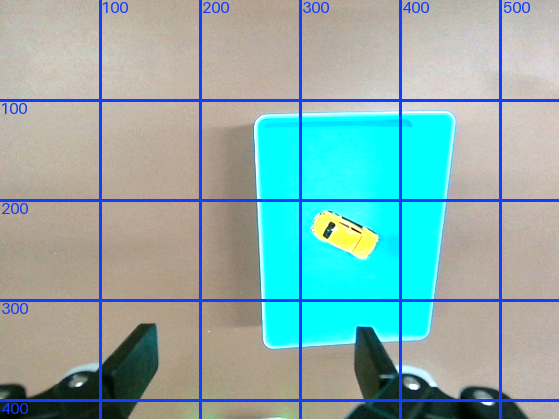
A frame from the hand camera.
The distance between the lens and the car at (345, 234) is 51.2 cm.
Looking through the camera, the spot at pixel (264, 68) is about 46.8 cm away.
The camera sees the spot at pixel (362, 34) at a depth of 46.3 cm.
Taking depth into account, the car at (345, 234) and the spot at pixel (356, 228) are 2.2 cm apart.
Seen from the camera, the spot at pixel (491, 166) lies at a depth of 52.7 cm.
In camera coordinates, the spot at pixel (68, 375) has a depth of 58.5 cm.
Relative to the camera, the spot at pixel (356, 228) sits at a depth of 51.9 cm.
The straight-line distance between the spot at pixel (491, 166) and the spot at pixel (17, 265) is 75.9 cm.
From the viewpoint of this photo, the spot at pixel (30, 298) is 54.1 cm away.
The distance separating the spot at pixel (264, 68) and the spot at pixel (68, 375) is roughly 60.9 cm.
